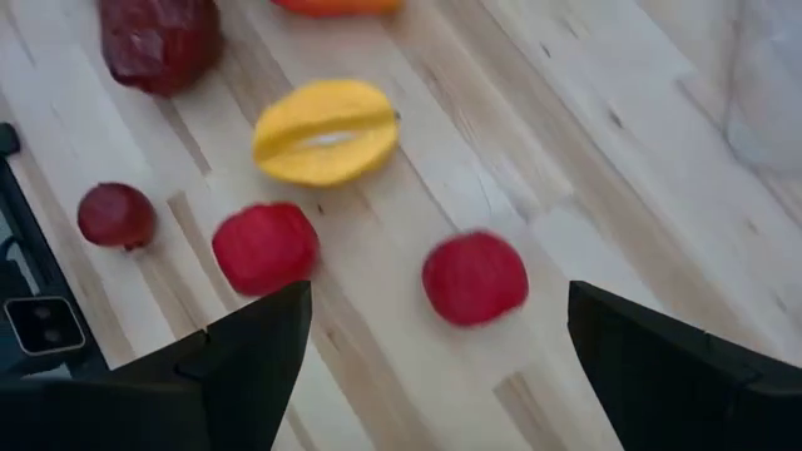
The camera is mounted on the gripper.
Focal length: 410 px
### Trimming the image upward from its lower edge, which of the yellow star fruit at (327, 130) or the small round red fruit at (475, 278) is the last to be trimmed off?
The yellow star fruit.

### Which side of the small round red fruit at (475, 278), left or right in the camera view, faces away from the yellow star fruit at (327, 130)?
Right.

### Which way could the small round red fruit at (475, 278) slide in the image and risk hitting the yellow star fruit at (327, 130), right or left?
Left.

